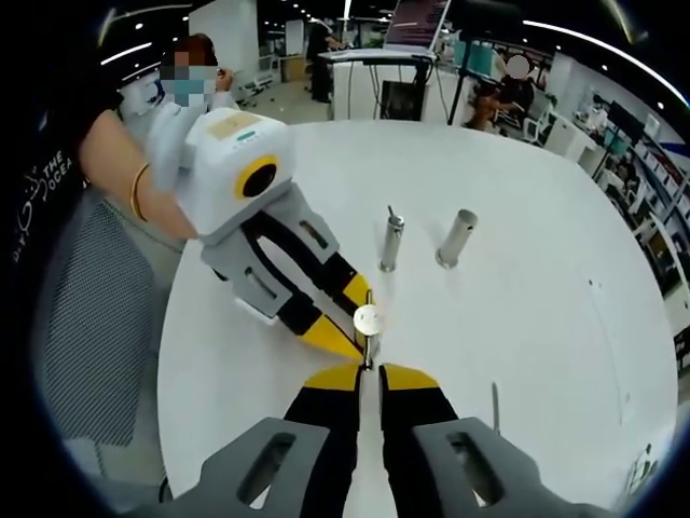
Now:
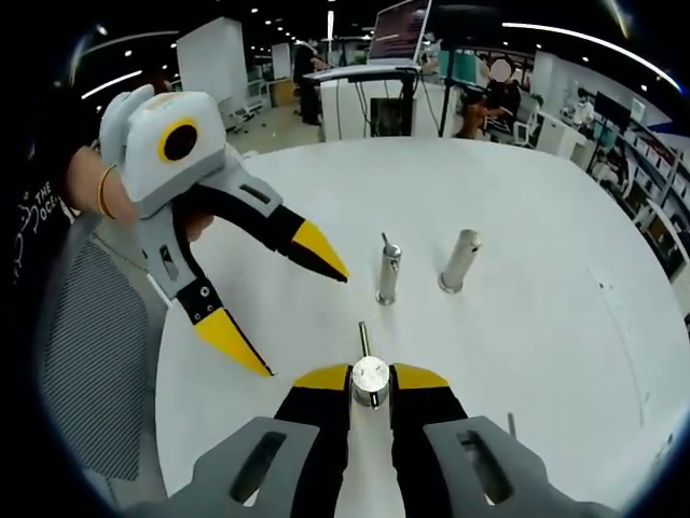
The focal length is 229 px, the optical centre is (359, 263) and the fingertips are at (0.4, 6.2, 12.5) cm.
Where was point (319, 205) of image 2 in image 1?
[326, 178]
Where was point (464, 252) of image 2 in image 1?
[461, 231]
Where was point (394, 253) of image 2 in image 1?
[398, 222]
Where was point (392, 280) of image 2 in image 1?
[395, 248]
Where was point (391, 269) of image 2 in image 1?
[395, 237]
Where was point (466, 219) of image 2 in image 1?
[465, 202]
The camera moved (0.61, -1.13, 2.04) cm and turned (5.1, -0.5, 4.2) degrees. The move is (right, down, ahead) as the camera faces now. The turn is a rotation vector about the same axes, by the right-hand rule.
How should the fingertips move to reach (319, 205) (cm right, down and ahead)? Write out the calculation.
Match in image 1: (326, 178)
Lens distortion: small
Corrected for the turn = (326, 178) rotated by (-5.1, 0.5, -4.2) degrees = (324, 203)
Disparity in x = 324 - 319 = 5 px, too small to triangulate
Depth: about 30.2 cm
Right of the camera: about -5.5 cm
Down from the camera: about -7.9 cm
Offset = (right, down, depth) - fingertips = (-5.5, -7.9, 30.2) - (0.4, 6.2, 12.5) = (-5.9, -14.1, 17.7) cm
Between the fingers? no
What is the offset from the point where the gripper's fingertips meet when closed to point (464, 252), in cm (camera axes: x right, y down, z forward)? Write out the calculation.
Match in image 1: (461, 231)
Lens distortion: too large to triangulate
Depth: about 17.1 cm
Right of the camera: about 8.5 cm
Down from the camera: about -0.9 cm
Offset = (right, down, depth) - fingertips = (8.5, -0.9, 17.1) - (0.4, 6.2, 12.5) = (8.1, -7.1, 4.6) cm
Between the fingers? no
